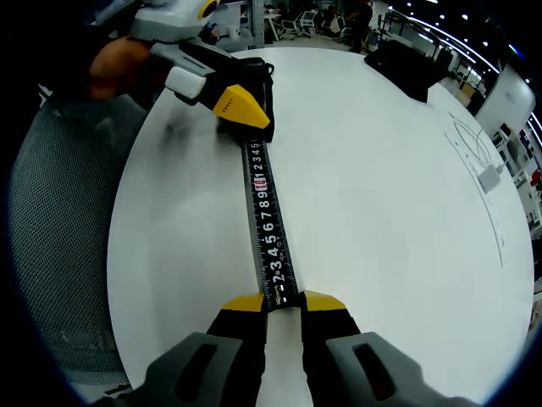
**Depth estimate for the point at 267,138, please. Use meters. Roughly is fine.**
0.18

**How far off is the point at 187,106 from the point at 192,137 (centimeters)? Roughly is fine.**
10

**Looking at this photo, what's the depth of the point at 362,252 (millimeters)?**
137

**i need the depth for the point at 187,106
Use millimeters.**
236

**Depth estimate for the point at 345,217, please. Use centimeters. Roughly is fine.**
15

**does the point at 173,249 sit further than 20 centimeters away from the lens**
No.

